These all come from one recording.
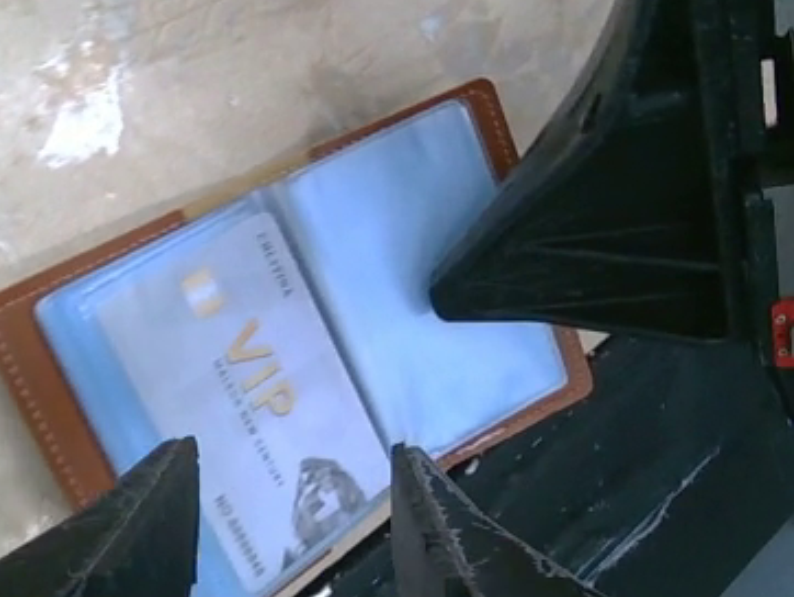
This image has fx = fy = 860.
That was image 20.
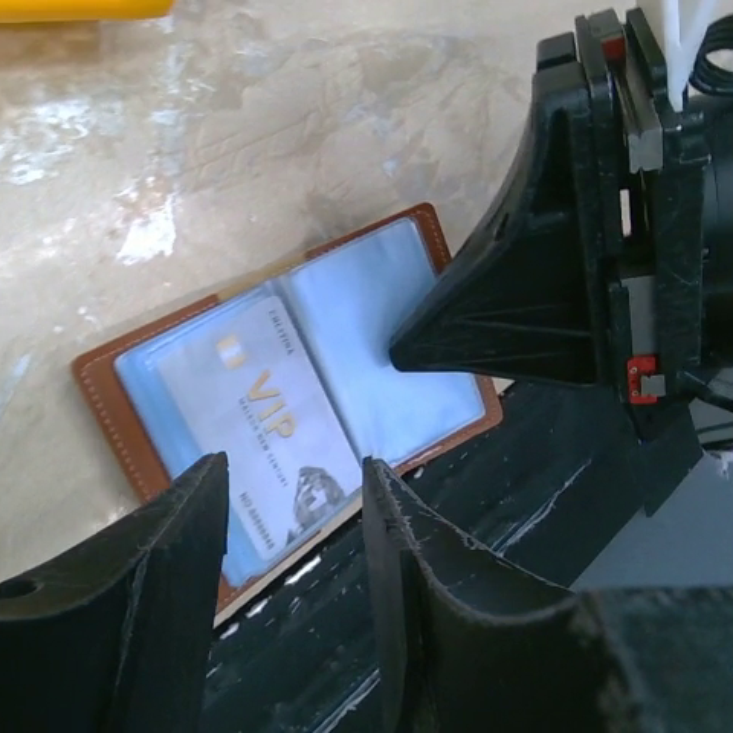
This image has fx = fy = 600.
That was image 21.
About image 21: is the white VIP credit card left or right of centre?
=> left
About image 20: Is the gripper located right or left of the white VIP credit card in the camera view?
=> right
